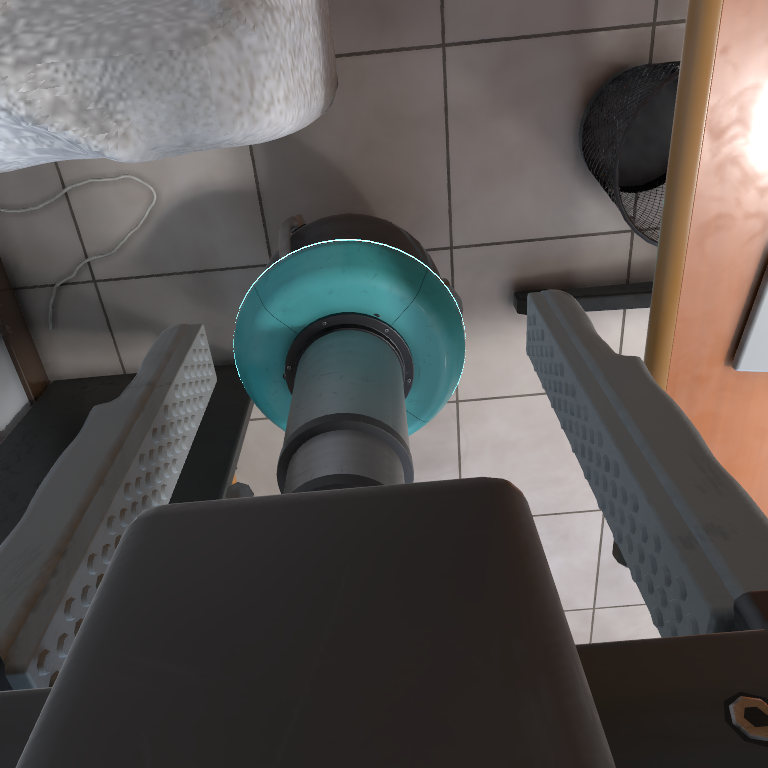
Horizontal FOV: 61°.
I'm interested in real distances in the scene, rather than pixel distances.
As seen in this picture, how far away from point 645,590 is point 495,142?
1.223 meters

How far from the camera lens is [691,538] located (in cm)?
8.7

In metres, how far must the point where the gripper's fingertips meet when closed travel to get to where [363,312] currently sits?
0.778

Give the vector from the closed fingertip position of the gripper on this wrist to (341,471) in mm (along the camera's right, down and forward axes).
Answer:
(-39, 100, 494)

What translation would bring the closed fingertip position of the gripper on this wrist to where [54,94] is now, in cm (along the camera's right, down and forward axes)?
(-28.8, -24.5, 41.3)

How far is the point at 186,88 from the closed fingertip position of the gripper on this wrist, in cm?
53.3

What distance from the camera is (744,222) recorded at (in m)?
0.538

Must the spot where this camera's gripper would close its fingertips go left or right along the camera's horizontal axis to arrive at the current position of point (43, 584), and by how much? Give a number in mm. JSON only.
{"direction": "left", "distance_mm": 42}

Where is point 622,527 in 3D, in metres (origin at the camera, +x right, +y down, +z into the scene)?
(0.039, 0.023, 0.106)

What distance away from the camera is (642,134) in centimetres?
120.5

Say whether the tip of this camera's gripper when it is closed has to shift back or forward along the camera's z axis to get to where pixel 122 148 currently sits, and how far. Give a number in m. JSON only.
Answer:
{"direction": "forward", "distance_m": 0.421}

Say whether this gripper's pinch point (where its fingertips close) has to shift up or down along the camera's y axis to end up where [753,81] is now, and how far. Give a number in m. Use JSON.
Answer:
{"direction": "up", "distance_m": 0.212}

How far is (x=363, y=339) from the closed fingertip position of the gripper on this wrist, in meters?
0.744

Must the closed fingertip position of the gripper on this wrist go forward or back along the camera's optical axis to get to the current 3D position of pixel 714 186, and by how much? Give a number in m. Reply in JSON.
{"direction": "forward", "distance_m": 0.355}

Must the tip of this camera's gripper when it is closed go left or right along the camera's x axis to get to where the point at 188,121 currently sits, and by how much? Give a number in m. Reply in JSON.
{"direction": "left", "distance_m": 0.179}

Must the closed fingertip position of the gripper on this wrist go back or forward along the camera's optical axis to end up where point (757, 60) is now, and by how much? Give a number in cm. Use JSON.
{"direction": "forward", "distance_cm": 31.0}

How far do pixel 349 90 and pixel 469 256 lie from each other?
38.5cm

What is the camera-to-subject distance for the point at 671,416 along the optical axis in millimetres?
110

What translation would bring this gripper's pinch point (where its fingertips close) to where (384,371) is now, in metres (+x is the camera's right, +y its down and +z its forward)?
(0.005, -0.004, 0.691)

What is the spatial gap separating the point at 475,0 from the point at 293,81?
523 mm
